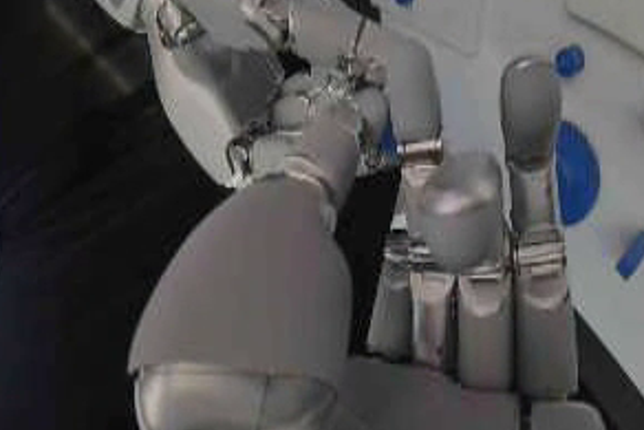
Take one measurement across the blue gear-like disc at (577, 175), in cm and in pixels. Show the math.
Real size ≈ 4.7 cm
Opposite edges: (577, 126), (577, 223)
Size in the image = 223 − 126 = 97 px
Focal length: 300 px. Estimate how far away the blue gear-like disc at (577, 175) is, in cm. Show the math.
Depth = focal length × real size / size in the image = 300 × 4.7 / 97 = 14.5 cm
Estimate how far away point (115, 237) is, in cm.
81.9
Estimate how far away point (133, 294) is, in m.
0.69
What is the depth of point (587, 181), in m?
0.14
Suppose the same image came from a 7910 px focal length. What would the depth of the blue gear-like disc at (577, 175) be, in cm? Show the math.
Depth = focal length × real size / size in the image = 7910 × 4.7 / 97 = 383.3 cm
